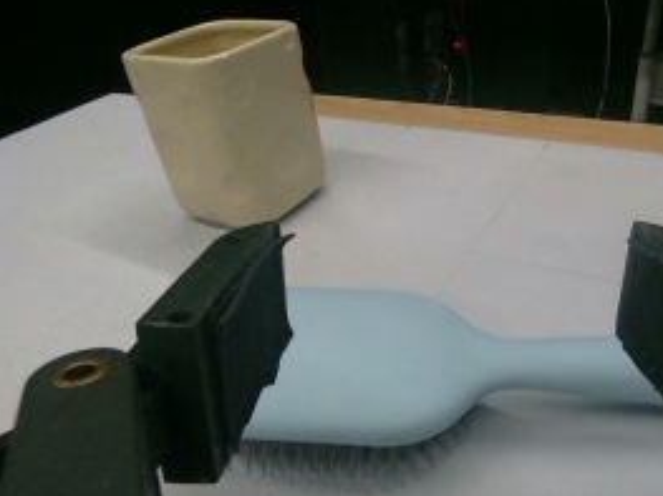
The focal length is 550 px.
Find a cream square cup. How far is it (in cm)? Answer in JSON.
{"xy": [220, 84], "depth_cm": 27.9}
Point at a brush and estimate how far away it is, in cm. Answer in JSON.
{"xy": [389, 366], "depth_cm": 18.2}
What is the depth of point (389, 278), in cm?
28.4
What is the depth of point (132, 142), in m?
0.49
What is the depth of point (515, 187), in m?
0.35
